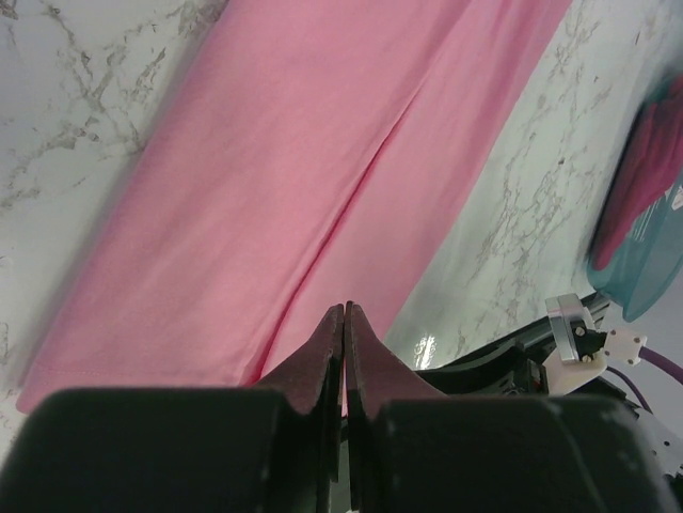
nearest pick (the spot at pixel (x=108, y=269), the spot at pixel (x=216, y=496)): The spot at pixel (x=216, y=496).
depth at the spot at pixel (x=0, y=143): 15.3 cm.
the spot at pixel (x=78, y=36) depth value: 15.5 cm.
distance from the spot at pixel (x=78, y=36) to the spot at pixel (x=314, y=281): 17.9 cm.
the spot at pixel (x=506, y=208) distance to camera: 40.8 cm.
straight-line distance the spot at pixel (x=278, y=133) to the spot at pixel (x=506, y=208): 26.9 cm.
camera depth of the spot at pixel (x=314, y=281): 28.2 cm.
